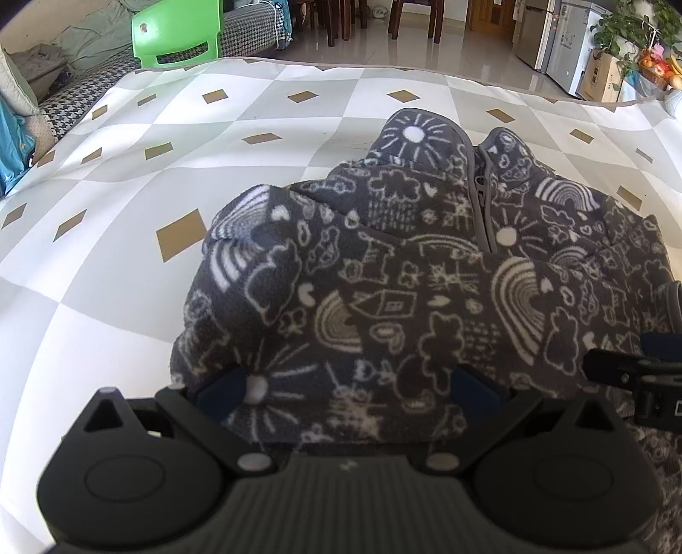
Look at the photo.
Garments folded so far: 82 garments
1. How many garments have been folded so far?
82 garments
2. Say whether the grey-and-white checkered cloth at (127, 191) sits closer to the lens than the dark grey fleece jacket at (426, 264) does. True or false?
False
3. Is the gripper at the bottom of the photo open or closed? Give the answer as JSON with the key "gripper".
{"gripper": "open"}
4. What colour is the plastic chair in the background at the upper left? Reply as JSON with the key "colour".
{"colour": "green"}
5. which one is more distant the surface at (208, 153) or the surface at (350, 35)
The surface at (350, 35)
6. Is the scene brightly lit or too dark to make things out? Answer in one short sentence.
The scene is brightly lit and things are easy to make out.
